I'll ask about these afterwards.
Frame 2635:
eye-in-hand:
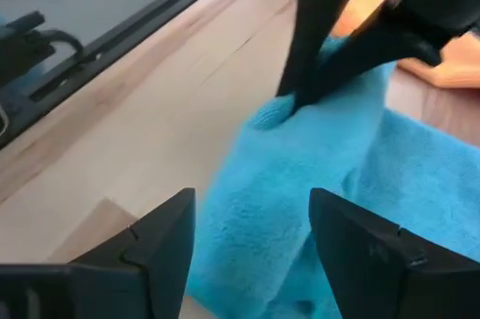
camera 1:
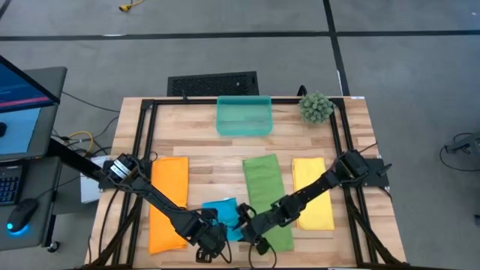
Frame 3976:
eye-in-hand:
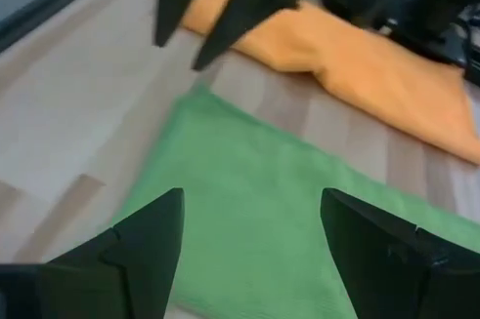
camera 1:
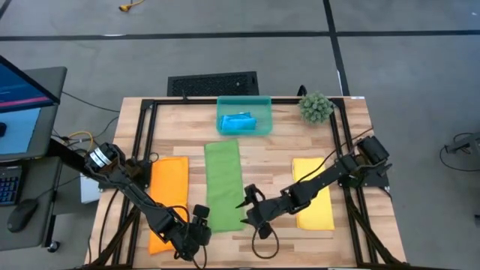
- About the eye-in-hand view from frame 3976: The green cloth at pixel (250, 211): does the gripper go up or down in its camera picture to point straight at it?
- down
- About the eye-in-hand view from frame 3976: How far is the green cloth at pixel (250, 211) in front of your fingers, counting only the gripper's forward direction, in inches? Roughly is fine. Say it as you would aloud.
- four inches
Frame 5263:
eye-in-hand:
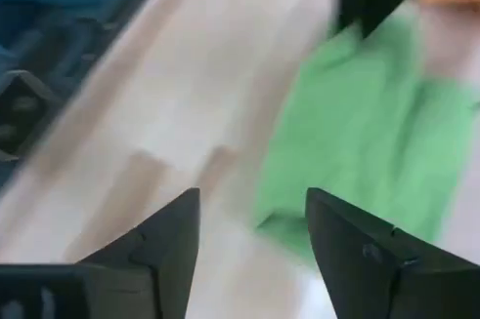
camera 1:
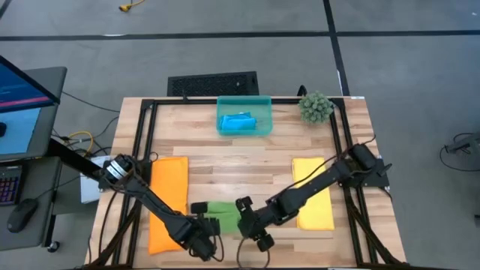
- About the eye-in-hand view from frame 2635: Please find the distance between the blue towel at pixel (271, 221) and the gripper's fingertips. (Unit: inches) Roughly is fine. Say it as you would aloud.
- one inch
